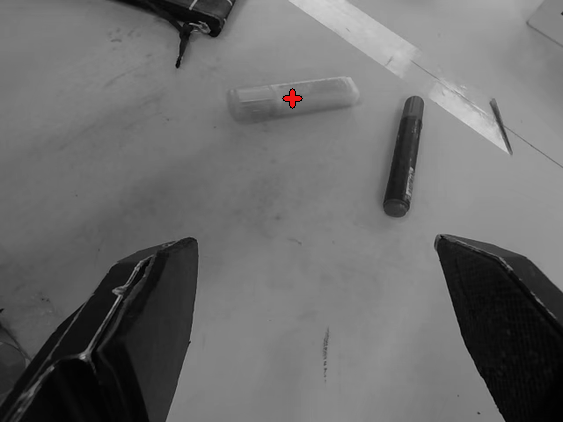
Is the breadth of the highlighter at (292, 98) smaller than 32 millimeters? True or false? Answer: true
